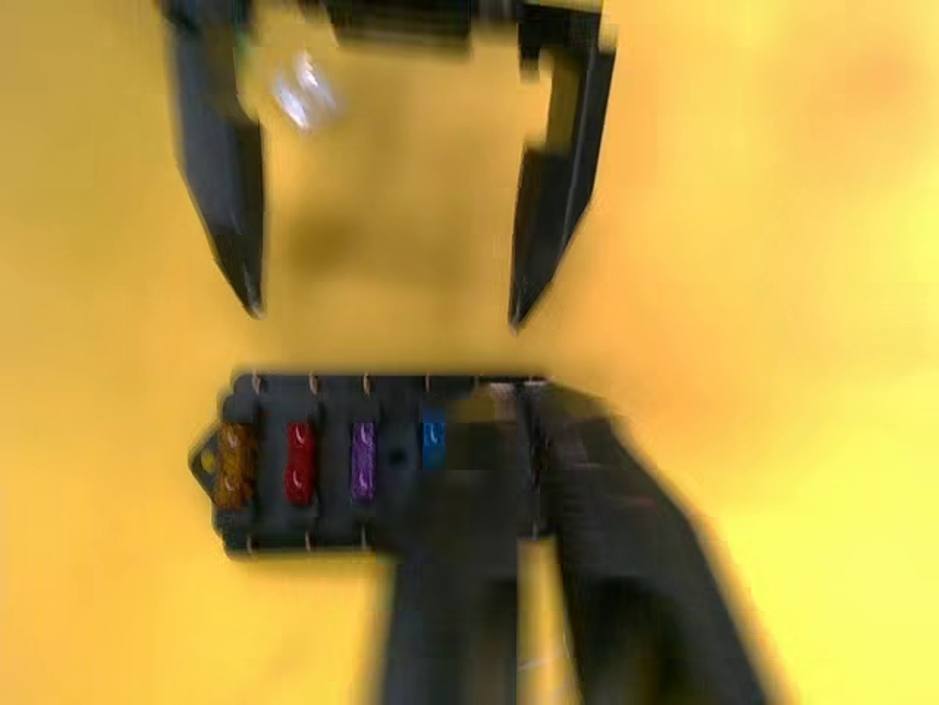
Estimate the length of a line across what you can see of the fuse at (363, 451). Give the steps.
Real size ≈ 1.9 cm
Edge pixels: (363, 423), (363, 501)
Apparent size = 501 − 423 = 78 px
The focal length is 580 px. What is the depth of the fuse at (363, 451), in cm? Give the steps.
Depth = focal length × real size ÷ apparent size = 580 × 1.9 ÷ 78 = 14.1 cm
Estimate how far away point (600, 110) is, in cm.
14.2
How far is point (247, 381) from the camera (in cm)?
15.5
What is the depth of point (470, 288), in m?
0.18
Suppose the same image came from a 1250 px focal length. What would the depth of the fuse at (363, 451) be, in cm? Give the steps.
Depth = focal length × real size ÷ apparent size = 1250 × 1.9 ÷ 78 = 30.4 cm
